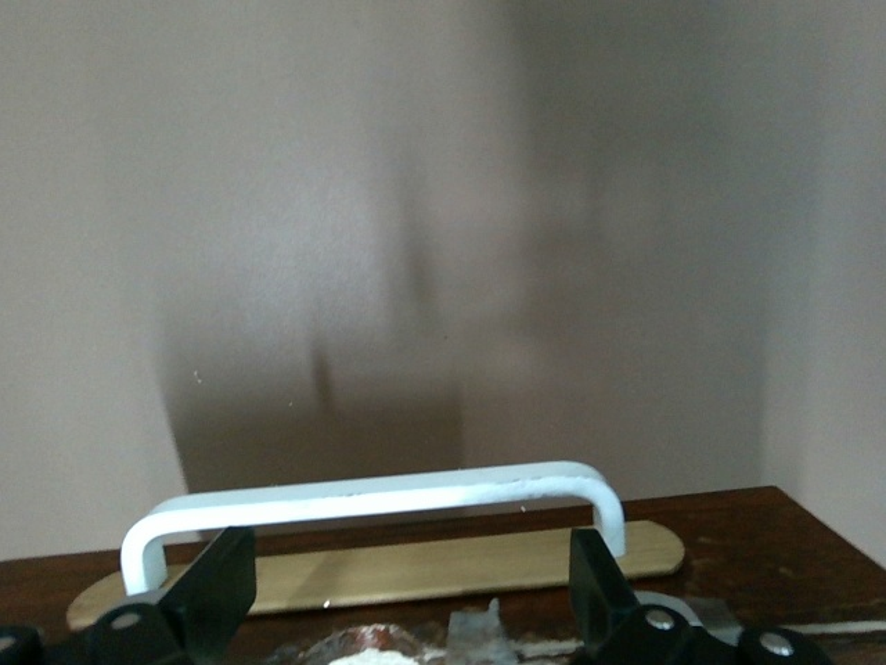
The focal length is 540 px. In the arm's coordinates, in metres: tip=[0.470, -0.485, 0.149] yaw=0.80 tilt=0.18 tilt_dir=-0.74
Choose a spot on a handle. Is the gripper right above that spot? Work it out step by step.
Handle: pixel (375, 500)
Spot straight below the gripper: (427, 372)
Offset right in the image: about -0.013 m
Offset up in the image: about 0.006 m (as if seen from straight overhead; perspective puts the point's pixel below the landing spot)
Image right, in the arm's axes = (cos(yaw), sin(yaw)) = (cos(0.80), sin(0.80)) = (0.697, 0.717)
Image up, in the arm's axes = (-sin(yaw), cos(yaw)) = (-0.717, 0.697)
Move = offset right * image right + offset up * image up = -0.013 * (0.697, 0.717) + 0.006 * (-0.717, 0.697) = (-0.013, -0.005) m
Goal = tip + move = (0.470, -0.485) + (-0.013, -0.005) = (0.457, -0.490) m
Length of the move = sqrt((-0.013)^2 + (-0.005)^2) = 0.014 m
Lined up (within 0.02 m)? 0.014 < 0.02, so yes
